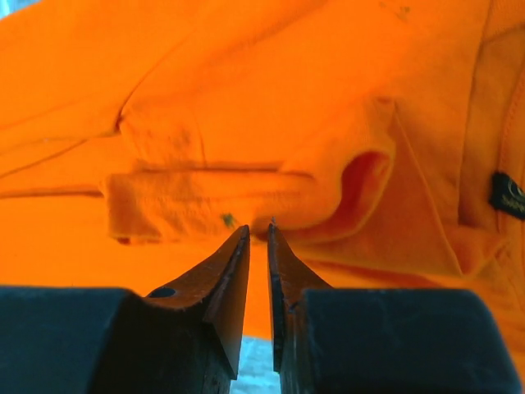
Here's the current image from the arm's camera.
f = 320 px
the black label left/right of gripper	Right
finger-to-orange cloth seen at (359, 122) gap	6.7 cm
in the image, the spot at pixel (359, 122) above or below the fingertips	Above
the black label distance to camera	13.5 cm
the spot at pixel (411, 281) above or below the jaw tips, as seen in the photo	Below
